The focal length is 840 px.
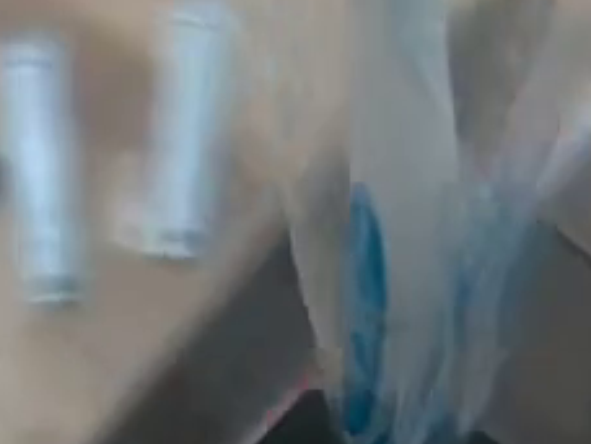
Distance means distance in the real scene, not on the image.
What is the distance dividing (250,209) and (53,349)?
0.238 ft

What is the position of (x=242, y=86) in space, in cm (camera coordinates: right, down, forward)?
(-1.7, -4.3, 27.3)

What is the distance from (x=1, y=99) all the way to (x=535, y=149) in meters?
0.171

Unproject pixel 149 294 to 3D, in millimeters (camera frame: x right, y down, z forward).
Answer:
(-44, 22, 253)

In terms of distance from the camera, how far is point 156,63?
10.69 inches

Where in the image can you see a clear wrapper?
(377,196)

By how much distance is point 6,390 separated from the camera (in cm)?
24.1

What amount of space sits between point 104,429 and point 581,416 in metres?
0.146

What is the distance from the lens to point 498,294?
0.872 feet

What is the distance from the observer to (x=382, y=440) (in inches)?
3.63

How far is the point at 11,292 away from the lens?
0.815ft

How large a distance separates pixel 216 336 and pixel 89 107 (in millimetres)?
82

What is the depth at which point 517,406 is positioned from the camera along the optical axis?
10.11 inches

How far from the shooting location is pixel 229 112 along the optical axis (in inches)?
10.64

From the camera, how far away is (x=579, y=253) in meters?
0.273
